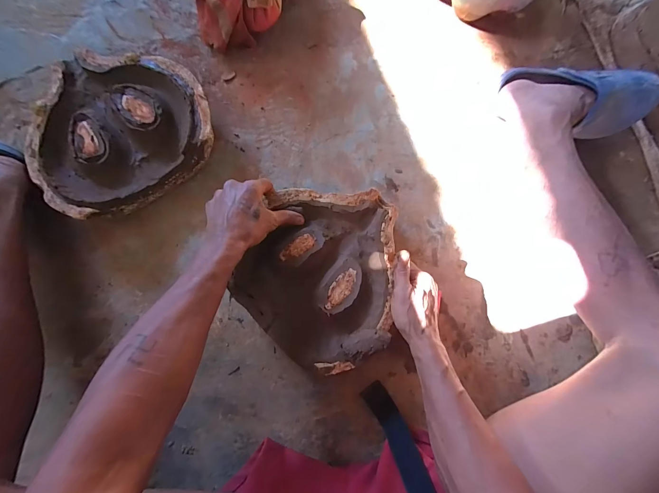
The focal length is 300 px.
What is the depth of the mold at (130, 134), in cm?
48.4
